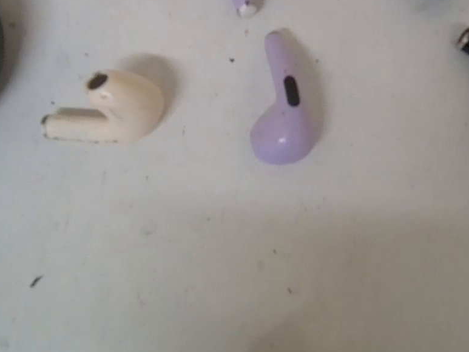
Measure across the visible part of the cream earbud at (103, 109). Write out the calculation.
Real span ≈ 1.7 cm
Edges: (103, 71), (103, 142)
Span in pixels = 142 - 71 = 71 px
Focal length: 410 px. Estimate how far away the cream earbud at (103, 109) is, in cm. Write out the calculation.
Distance = focal length × real span / span in pixels = 410 × 1.7 / 71 = 9.8 cm
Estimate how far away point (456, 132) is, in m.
0.109
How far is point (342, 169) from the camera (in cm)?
10.8
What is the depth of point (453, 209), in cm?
10.7
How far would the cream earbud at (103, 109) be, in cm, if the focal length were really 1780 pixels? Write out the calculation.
Distance = focal length × real span / span in pixels = 1780 × 1.7 / 71 = 42.6 cm
